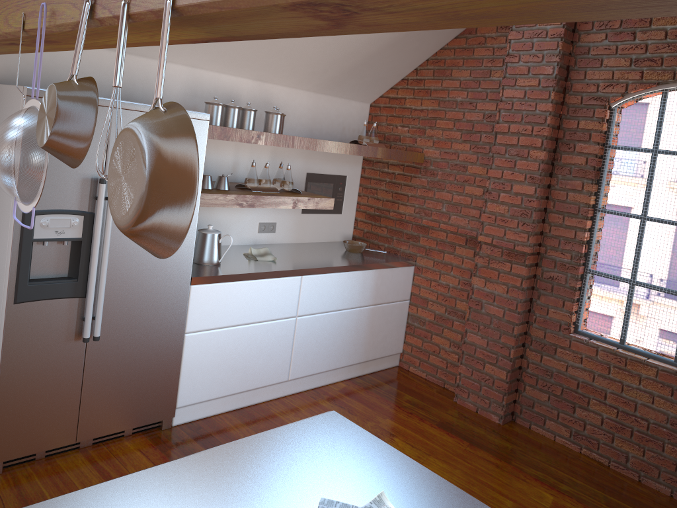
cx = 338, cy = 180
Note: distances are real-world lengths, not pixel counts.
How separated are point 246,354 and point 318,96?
207cm

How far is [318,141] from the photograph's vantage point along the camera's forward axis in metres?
3.79

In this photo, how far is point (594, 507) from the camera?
3.04 meters

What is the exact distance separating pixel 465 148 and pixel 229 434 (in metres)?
2.50

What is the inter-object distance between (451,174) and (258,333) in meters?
1.85

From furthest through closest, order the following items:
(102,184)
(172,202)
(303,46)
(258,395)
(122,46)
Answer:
(303,46)
(258,395)
(102,184)
(122,46)
(172,202)

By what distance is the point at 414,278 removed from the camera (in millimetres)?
4608

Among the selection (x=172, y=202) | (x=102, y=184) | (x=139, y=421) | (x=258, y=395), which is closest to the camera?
(x=172, y=202)

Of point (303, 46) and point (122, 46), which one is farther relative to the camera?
point (303, 46)

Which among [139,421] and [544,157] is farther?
[544,157]

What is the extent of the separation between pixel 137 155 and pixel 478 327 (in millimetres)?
3531

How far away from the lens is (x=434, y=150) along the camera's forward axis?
4.52 metres

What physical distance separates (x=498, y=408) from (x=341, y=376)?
3.60 feet

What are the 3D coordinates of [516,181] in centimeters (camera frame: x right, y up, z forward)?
(118, -1, 387)

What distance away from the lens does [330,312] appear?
13.1ft

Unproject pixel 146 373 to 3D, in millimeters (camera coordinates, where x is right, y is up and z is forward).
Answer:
(-1020, -1022, 3089)

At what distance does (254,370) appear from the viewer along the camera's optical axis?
11.8ft

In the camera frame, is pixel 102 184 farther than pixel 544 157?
No

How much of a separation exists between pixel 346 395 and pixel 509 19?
3.70 metres

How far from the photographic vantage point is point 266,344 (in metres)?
3.65

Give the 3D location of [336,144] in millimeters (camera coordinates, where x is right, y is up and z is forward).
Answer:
(-16, 243, 3898)

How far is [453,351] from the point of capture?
4.32 metres

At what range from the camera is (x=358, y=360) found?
4.28 metres
